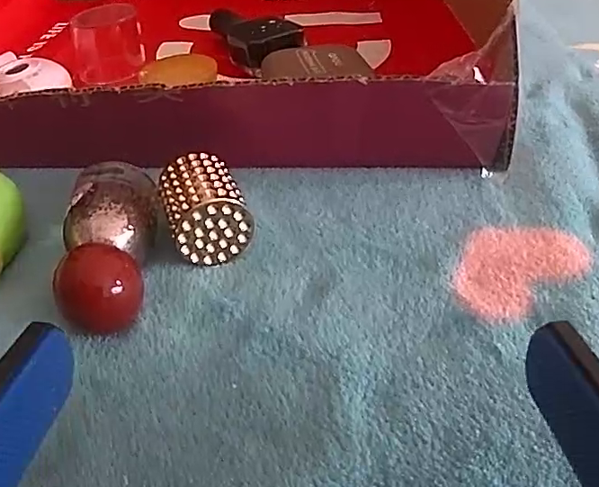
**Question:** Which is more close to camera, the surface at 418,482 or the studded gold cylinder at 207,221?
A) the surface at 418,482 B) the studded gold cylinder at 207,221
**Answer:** A

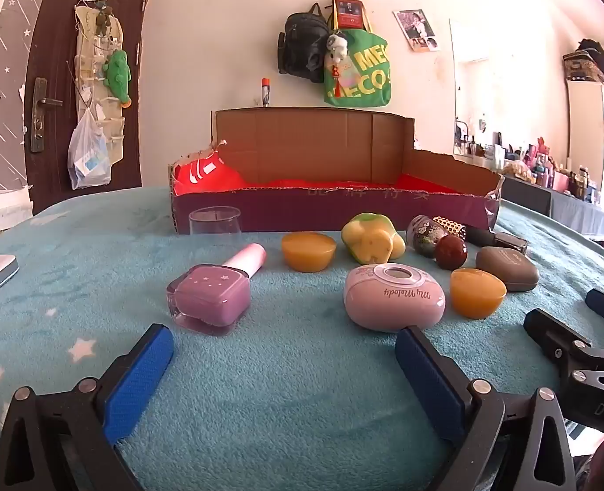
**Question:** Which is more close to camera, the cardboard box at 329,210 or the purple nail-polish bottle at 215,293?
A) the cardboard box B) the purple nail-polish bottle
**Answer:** B

